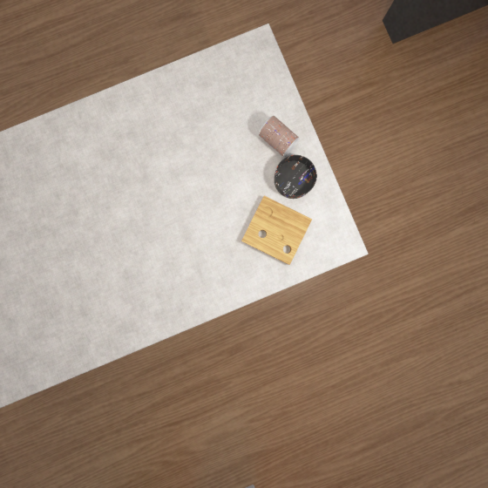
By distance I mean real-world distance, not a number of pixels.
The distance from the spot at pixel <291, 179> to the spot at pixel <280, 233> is 178 mm.
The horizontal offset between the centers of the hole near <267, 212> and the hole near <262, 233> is 69 mm.
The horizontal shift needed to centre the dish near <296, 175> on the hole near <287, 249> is 225 mm.
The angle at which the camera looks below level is 88°.
